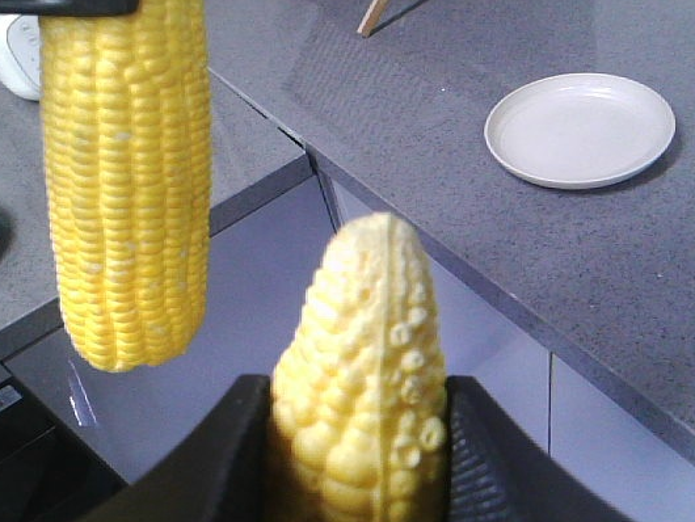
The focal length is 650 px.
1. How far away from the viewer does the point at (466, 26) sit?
992 millimetres
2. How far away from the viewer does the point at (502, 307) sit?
660 millimetres
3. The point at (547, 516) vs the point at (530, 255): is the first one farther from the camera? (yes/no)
no
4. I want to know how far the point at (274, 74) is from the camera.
1027 millimetres
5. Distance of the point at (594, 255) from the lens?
638 millimetres
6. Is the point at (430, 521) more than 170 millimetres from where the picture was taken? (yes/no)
no
